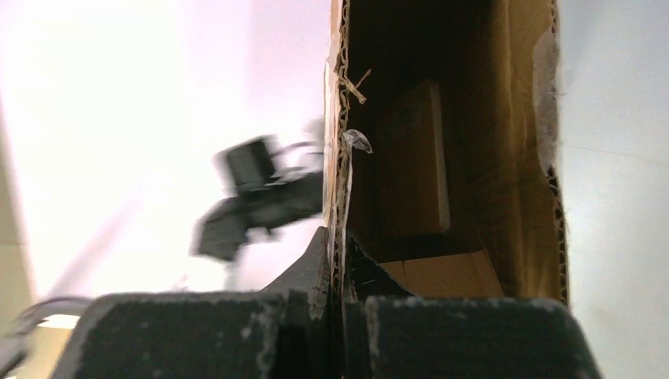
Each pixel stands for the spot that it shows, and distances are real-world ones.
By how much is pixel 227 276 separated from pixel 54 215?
577 millimetres

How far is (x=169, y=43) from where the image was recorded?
2.101ft

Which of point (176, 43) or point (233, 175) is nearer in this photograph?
point (233, 175)

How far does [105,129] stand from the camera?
69.3cm

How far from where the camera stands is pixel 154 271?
0.81 m

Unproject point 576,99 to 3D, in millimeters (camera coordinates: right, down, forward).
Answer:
(274, -103, 385)

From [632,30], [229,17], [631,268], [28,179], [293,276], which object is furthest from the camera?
[28,179]

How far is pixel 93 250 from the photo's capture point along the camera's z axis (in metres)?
0.79

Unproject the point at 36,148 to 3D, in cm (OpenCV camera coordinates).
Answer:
(-63.1, -8.8, 70.4)

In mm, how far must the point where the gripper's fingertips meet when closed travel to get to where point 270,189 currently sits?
297

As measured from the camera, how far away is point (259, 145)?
0.42m

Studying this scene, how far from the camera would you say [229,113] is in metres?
0.69

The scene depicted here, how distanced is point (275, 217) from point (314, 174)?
0.07 m

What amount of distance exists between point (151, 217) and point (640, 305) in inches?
32.50

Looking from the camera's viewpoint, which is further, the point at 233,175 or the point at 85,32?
the point at 85,32

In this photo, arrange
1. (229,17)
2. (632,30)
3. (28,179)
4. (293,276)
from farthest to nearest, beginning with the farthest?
(28,179), (229,17), (632,30), (293,276)

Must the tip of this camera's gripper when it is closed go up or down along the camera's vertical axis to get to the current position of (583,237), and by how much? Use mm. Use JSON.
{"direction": "down", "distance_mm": 31}

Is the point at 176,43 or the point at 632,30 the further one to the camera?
the point at 176,43

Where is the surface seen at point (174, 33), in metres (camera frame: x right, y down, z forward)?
(-0.307, -0.295, 0.635)

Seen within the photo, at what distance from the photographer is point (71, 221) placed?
0.76m

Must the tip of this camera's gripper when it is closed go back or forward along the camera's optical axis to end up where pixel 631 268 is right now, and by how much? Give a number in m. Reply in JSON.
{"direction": "forward", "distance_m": 0.143}

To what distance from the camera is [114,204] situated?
2.451 feet

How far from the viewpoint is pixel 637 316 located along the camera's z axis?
28.1cm

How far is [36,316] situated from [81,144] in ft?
1.33

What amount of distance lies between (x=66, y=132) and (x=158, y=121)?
0.638 feet

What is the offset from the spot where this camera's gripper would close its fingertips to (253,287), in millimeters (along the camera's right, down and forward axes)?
(-206, 221, 687)

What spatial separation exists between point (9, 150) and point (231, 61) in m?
0.51
